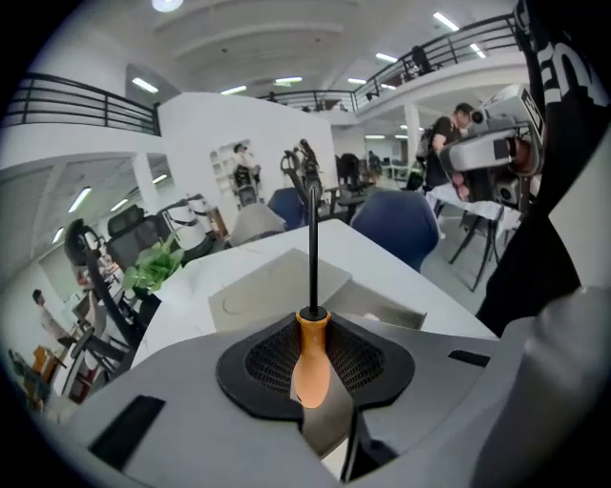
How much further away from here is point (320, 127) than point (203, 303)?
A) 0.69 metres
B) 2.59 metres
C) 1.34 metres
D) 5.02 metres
B) 2.59 metres
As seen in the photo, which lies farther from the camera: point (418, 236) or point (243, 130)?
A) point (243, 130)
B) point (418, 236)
A) point (243, 130)
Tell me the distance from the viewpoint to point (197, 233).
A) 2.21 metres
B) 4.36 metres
A) 2.21 metres
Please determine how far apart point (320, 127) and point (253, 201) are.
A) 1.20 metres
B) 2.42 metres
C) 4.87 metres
B) 2.42 metres
